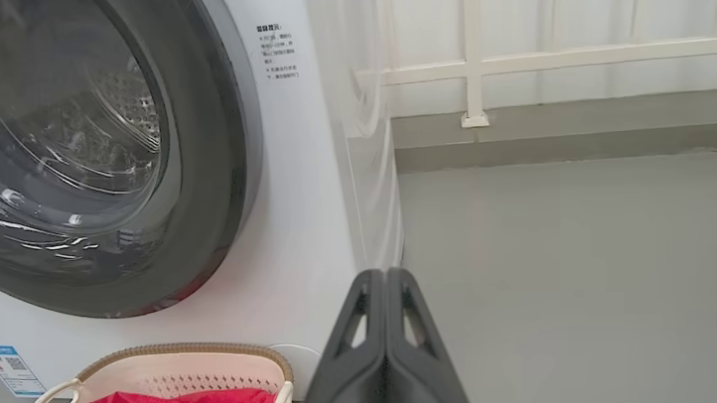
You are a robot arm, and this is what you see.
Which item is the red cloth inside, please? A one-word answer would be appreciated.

Basket

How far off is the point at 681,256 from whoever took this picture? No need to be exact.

It's about 0.89 meters away.

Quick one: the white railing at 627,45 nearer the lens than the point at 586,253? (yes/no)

No

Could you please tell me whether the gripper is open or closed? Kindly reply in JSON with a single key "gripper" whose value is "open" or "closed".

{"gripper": "closed"}

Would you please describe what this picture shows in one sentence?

A dark gripper points toward a white front-loading washing machine with a basket holding red cloth in front of it, beside a grey floor and a white railing.

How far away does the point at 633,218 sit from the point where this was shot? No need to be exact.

I'd estimate 1.04 meters.

